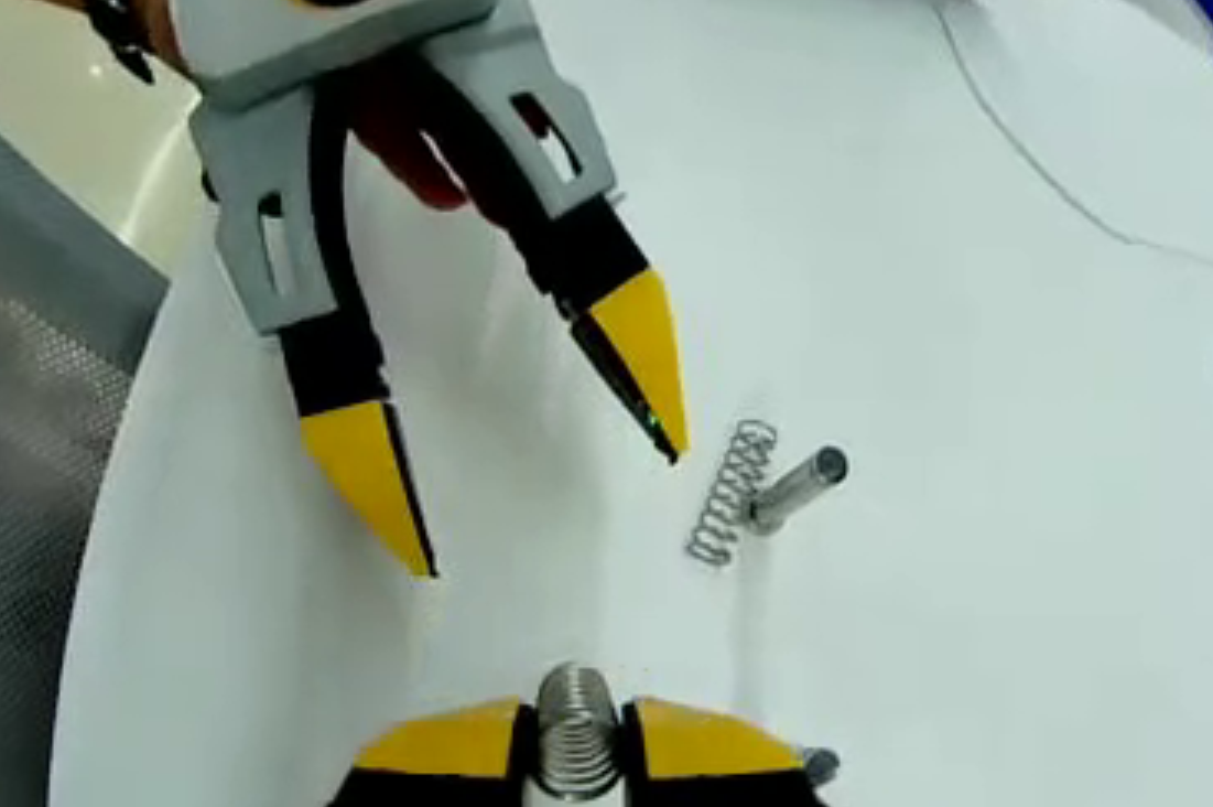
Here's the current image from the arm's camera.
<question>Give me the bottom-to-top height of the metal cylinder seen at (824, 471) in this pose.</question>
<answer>5.8 cm.</answer>
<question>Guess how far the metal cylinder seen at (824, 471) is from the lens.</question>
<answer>18.7 cm.</answer>
